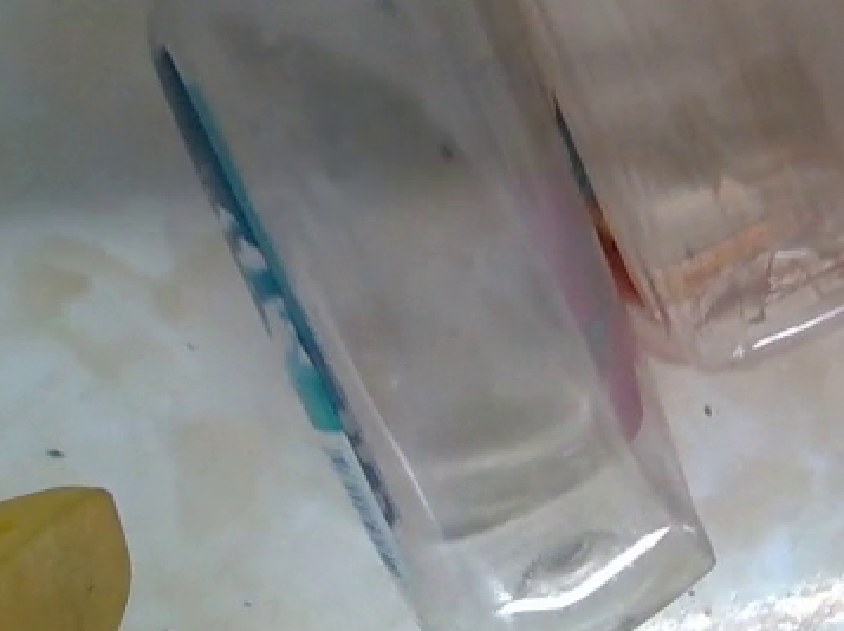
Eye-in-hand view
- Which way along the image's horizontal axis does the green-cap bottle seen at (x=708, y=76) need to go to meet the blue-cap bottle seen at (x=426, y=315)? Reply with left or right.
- left
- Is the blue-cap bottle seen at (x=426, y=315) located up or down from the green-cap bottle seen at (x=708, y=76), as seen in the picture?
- down
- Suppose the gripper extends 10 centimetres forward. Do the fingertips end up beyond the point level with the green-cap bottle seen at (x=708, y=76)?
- yes
